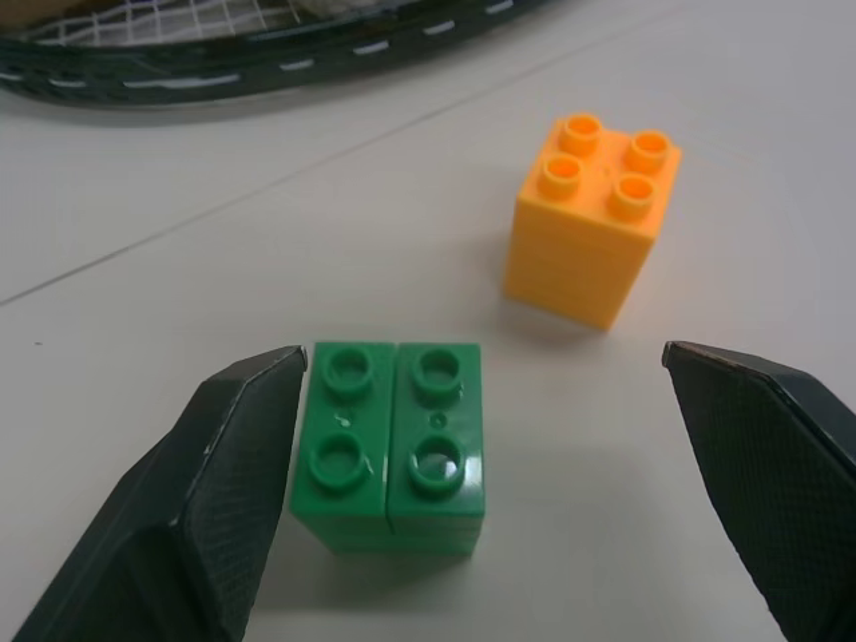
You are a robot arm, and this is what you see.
Width across the orange-yellow cube, please. Tell me briefly.
About 3.0 centimeters, judging by the image.

What's the depth of the orange-yellow cube in this frame? Tell me briefly.
Looks like 11.4 centimeters.

What is the length of the orange-yellow cube at its widest or tallest, whichever is longer? Tell me briefly.
Roughly 4.6 centimeters at its longest.

